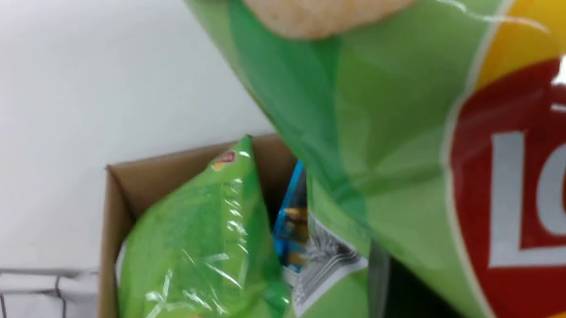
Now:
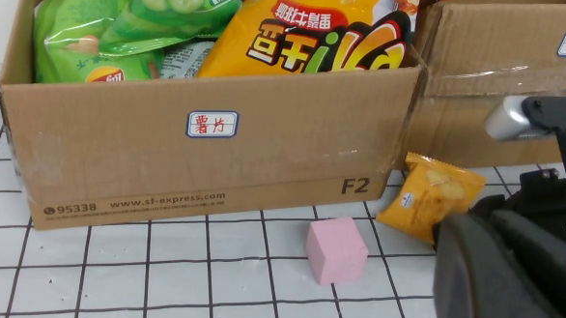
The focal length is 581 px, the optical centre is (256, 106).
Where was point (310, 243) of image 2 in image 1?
out of view
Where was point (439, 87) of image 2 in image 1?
out of view
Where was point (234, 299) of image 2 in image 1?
out of view
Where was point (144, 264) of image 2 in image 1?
out of view
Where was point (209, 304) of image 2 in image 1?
out of view
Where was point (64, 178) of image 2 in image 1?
out of view
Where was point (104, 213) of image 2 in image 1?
out of view
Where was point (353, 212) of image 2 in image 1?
out of view
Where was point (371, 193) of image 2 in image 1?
out of view
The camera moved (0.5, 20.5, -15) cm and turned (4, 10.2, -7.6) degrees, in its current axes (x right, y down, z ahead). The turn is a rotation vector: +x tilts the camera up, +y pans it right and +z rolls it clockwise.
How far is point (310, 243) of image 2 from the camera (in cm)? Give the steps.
Same point in image 1: out of view, so can't triangulate
Depth by eye: about 48.9 cm
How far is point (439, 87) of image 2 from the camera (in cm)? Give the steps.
Same point in image 1: out of view, so can't triangulate
Depth by eye: about 54.3 cm
